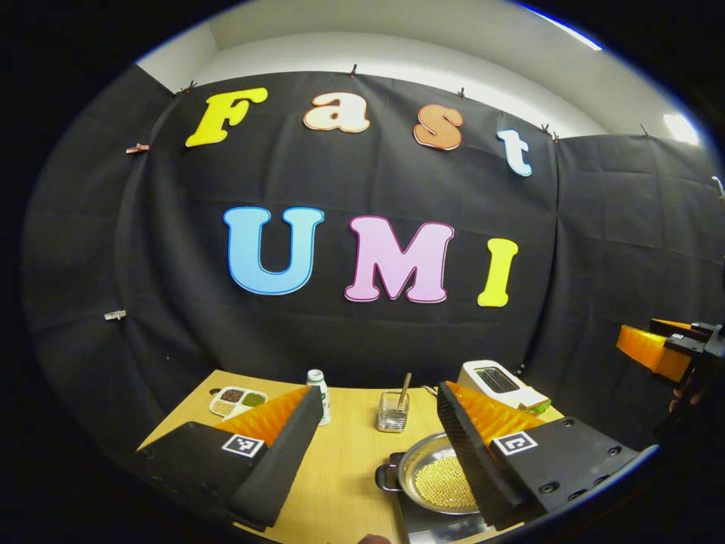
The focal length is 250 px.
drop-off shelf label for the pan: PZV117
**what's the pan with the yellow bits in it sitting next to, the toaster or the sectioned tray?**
it's nearer the toaster, on the right side of the table.

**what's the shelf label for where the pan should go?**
it's PZV117

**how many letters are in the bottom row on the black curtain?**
there are three letters in the bottom row.

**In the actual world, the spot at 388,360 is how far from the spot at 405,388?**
approximately 27.0 cm

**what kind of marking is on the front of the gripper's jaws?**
black and white square tags

